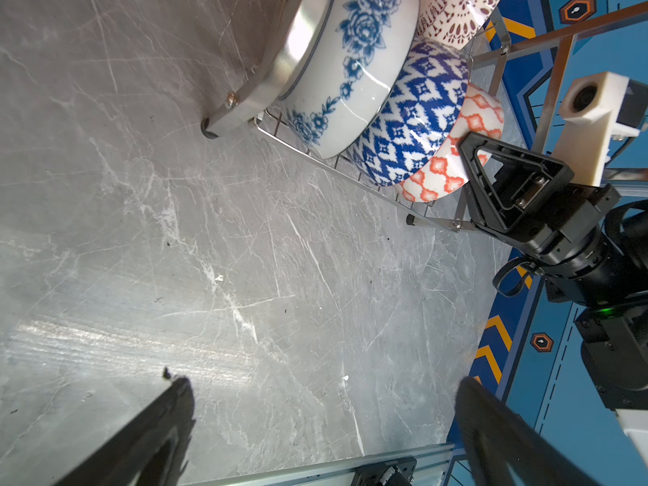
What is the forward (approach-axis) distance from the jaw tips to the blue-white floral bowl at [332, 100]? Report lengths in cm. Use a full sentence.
The fingertips would come level with the blue-white floral bowl at [332, 100] after a forward move of 11.2 cm.
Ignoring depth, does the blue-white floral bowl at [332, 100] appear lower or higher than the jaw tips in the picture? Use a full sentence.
The blue-white floral bowl at [332, 100] is higher in the picture.
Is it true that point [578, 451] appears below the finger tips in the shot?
Yes.
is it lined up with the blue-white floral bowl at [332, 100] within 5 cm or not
No.
